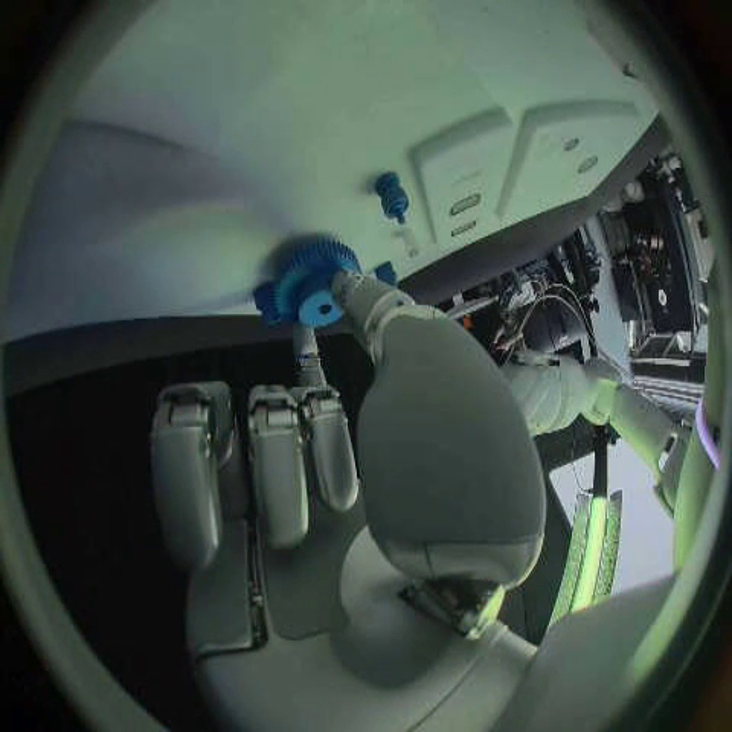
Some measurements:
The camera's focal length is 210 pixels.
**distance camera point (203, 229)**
0.069 m

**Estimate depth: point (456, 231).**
0.153 m

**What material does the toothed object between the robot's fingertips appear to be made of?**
It appears to be made of plastic.

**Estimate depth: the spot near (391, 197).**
0.088 m

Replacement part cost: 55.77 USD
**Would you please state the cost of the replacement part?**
The replacement part costs 55.77 USD.

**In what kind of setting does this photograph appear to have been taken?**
It appears to have been taken in a robotics laboratory or workshop, beside a pale work surface.

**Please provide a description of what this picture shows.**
A pale robotic hand holds a blue gear between its fingertips near a light-coloured surface, with another small blue part nearby and cluttered equipment in the background.

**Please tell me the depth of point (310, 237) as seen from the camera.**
0.113 m

